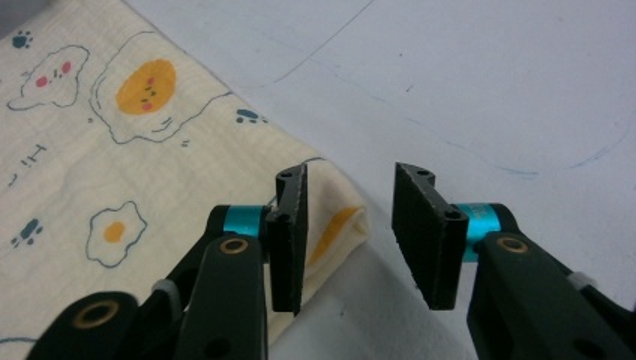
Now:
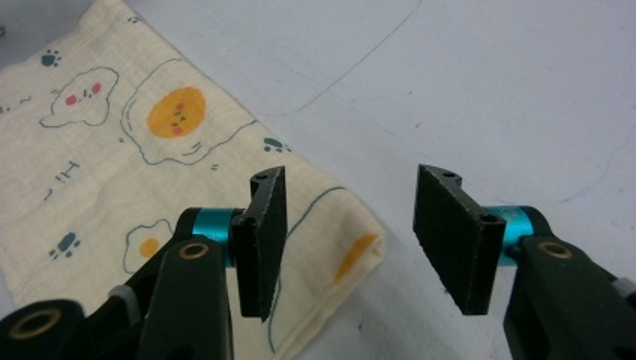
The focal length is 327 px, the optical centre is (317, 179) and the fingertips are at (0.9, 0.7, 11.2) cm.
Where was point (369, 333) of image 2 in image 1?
[352, 320]
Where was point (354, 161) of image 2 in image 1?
[336, 129]
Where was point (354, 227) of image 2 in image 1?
[333, 200]
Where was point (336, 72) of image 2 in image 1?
[320, 38]
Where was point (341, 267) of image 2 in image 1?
[318, 246]
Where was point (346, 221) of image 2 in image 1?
[324, 195]
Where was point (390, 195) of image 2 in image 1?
[375, 165]
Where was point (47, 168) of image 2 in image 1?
[13, 153]
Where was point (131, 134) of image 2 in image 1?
[100, 113]
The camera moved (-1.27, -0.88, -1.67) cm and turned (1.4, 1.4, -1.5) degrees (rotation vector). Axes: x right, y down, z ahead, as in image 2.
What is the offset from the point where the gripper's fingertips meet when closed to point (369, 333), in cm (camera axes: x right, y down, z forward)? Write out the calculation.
Match in image 1: (352, 320)
Lens distortion: small
Corrected for the turn = (352, 320) rotated by (-1.4, -1.4, 1.5) degrees = (340, 330)
Disparity in x = 340 - 369 = -29 px
Pixels from centre = 340 - 317 = 23 px
Depth = (focal length × move right - pixels from centre × move ahead) / disparity = (327 × (-1.27) - 23 × (-1.67)) / (-29) = (-415.29 - (-38.41)) / (-29) = -376.88 / (-29) = 13.0 cm
Right of the camera = (x - centre x) × depth / focal length = (369 - 317) × 13.0 / 327 = 2.1 cm
Down from the camera = (y - centre y) × depth / focal length = (333 - 179) × 13.0 / 327 = 6.1 cm
From the fingertips = (right, down, depth) - fingertips = (2.1, 6.1, 13.0) - (0.9, 0.7, 11.2) = (1.2, 5.4, 1.8) cm
Between the fingers? no
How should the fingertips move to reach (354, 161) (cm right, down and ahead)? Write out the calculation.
Match in image 1: (336, 129)
Lens distortion: small
Corrected for the turn = (336, 129) rotated by (-1.4, -1.4, 1.5) degrees = (329, 138)
Disparity in x = 329 - 354 = -25 px
Pixels from centre = 329 - 317 = 12 px
Depth = (focal length × move right - pixels from centre × move ahead) / disparity = (327 × (-1.27) - 12 × (-1.67)) / (-25) = (-415.29 - (-20.04)) / (-25) = -395.25 / (-25) = 15.8 cm
Right of the camera = (x - centre x) × depth / focal length = (354 - 317) × 15.8 / 327 = 1.8 cm
Down from the camera = (y - centre y) × depth / focal length = (161 - 179) × 15.8 / 327 = -0.9 cm
From the fingertips = (right, down, depth) - fingertips = (1.8, -0.9, 15.8) - (0.9, 0.7, 11.2) = (0.9, -1.6, 4.6) cm
Between the fingers? no
